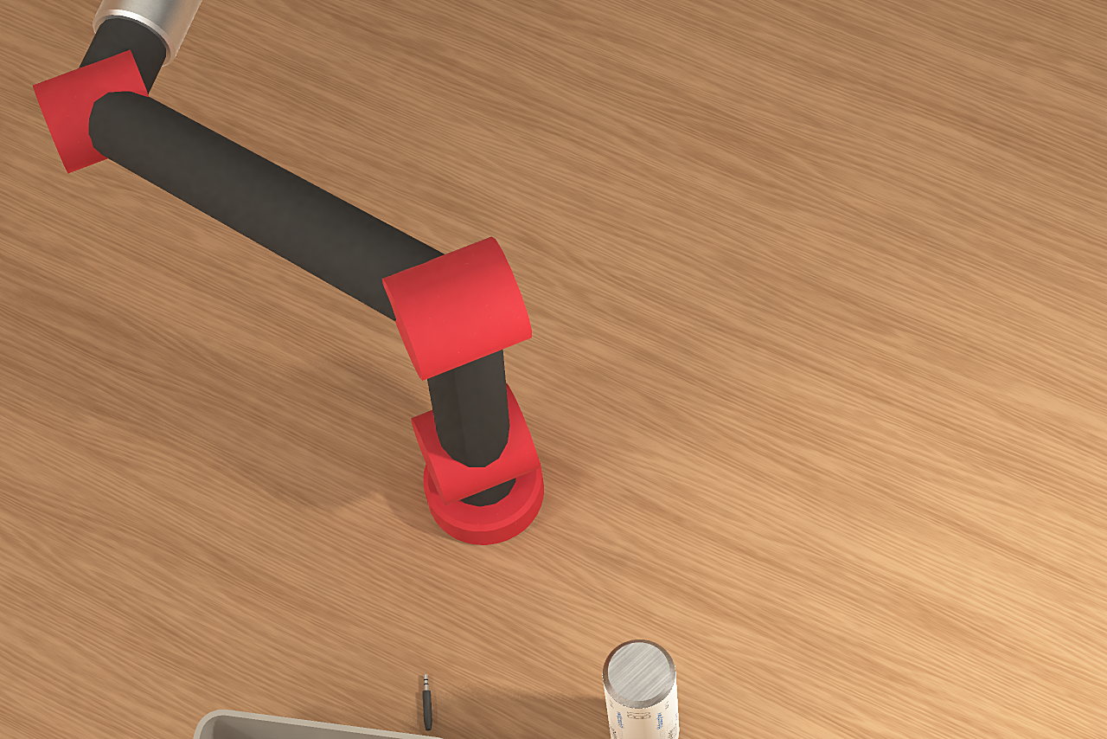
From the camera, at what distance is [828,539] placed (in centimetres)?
193.2

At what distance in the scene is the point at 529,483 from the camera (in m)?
1.933

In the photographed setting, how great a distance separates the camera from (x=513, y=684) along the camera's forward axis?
189.2 cm

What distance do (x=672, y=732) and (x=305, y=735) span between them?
0.907 feet

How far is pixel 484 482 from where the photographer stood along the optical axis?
6.131ft

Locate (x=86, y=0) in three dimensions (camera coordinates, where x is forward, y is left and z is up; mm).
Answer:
(2230, 431, 340)

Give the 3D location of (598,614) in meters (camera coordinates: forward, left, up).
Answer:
(1.915, -0.036, -0.194)

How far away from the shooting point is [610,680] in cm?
174.7

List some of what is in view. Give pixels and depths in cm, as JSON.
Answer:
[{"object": "plug", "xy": [427, 704], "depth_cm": 188.2}]

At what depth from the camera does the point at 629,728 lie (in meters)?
1.783

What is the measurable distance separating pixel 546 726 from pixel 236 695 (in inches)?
9.70

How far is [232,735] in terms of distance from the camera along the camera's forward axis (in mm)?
1849

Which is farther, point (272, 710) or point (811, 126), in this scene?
point (811, 126)

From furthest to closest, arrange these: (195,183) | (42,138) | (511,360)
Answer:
(42,138) > (511,360) > (195,183)

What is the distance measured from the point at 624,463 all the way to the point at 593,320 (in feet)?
0.446

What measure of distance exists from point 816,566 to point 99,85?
0.673m

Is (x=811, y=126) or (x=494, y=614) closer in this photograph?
(x=494, y=614)

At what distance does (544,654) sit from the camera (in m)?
1.902
